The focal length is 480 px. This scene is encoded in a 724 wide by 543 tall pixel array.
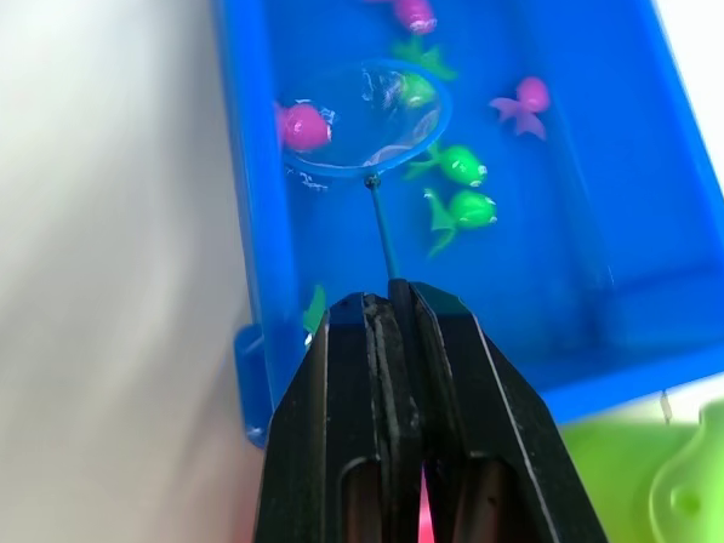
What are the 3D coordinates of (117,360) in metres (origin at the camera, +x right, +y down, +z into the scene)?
(-0.089, 0.032, 0.172)

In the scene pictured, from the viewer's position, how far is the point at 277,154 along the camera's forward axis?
0.425 ft

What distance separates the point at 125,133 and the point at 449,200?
0.140 metres

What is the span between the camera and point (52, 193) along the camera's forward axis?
17.9 cm

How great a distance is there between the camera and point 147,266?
0.600 ft

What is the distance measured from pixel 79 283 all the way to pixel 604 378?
0.188m

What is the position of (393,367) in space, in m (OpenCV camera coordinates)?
(0.004, 0.014, 0.068)

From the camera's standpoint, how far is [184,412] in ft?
0.571

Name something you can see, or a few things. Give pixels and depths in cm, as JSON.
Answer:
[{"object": "green fish", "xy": [412, 90], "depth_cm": 19.3}, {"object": "pink fish", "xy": [302, 127], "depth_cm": 18.3}]

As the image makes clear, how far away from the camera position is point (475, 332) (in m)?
0.071

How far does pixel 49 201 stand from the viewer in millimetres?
178

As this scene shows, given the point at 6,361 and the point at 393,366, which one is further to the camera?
the point at 6,361

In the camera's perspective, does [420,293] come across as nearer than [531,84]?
Yes

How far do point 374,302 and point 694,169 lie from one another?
0.547 feet

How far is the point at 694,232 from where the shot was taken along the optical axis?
7.21 inches

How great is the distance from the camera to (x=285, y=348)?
116mm

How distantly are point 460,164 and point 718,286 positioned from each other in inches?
4.34

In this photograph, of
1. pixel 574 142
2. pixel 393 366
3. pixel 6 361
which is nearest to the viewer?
pixel 393 366
